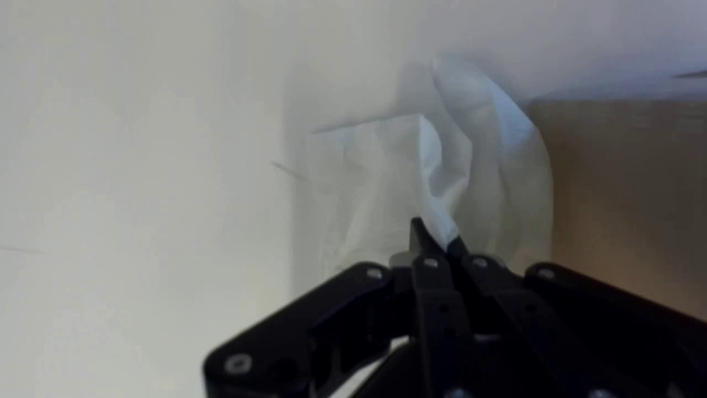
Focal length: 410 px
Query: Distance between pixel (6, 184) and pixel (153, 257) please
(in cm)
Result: 7 centimetres
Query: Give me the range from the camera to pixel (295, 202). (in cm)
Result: 20 centimetres
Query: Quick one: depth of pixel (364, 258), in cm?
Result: 19 centimetres
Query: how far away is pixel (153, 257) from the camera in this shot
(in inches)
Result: 8 inches
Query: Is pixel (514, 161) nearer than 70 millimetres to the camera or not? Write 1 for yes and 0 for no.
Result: 0
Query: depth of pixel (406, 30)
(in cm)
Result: 19 centimetres
